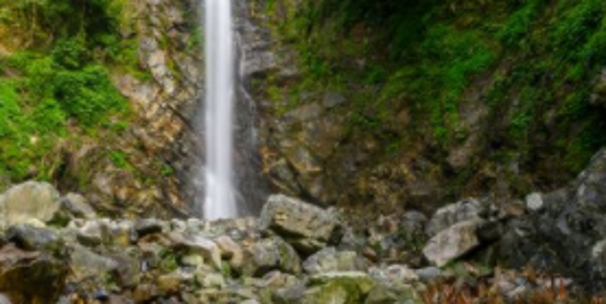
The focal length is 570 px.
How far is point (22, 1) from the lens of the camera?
1894 cm

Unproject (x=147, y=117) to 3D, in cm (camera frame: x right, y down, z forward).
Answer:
(-554, -124, 1955)

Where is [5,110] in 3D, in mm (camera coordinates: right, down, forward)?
(-8930, -1216, 15964)

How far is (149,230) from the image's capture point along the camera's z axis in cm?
1020

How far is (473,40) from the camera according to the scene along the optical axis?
47.0ft

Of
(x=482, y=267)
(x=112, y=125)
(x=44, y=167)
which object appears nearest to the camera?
(x=482, y=267)

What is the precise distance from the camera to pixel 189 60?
873 inches

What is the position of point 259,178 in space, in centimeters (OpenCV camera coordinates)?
(-157, 85, 1938)

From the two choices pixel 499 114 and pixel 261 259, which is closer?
pixel 261 259

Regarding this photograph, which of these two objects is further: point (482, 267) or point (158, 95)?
point (158, 95)

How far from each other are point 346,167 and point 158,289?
9.78 metres

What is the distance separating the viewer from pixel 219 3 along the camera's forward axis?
23.9m

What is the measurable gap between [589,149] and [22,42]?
17464 mm

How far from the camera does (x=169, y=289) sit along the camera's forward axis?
7.89 m

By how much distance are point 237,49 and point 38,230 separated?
1528 centimetres

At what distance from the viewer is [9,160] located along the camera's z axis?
589 inches

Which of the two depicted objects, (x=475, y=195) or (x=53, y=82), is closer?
(x=475, y=195)

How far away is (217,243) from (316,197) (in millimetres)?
7497

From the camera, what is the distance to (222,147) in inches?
811

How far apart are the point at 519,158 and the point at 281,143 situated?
8.92m

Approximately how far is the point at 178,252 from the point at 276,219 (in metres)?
3.15

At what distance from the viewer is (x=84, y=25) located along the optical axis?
1989cm

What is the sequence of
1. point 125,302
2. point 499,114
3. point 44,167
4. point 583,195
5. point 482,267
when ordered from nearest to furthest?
point 125,302
point 583,195
point 482,267
point 499,114
point 44,167
